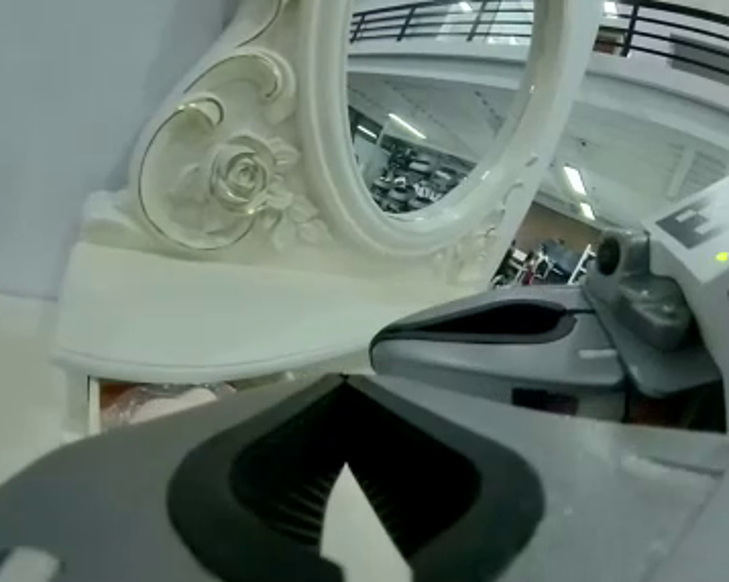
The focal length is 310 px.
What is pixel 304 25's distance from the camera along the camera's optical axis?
18.7 cm

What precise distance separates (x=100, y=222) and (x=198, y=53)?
16.8cm

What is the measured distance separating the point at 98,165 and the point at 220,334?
0.184 m

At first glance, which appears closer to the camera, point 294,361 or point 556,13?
point 294,361

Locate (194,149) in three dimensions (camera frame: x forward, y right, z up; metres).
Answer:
(0.208, -0.138, 0.110)

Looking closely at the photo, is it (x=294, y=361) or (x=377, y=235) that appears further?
(x=377, y=235)

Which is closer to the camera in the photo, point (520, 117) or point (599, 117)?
point (520, 117)

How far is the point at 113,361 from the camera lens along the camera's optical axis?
0.466 feet

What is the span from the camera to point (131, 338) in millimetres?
160

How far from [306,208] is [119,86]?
0.703ft

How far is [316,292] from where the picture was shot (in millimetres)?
342

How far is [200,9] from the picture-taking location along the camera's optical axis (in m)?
0.167

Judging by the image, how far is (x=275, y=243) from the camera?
0.314m

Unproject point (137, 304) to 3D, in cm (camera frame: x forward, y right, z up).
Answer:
(18.4, -15.6, -1.6)

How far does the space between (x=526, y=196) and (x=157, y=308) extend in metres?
0.714

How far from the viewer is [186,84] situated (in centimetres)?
17.5

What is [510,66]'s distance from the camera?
8.213 feet
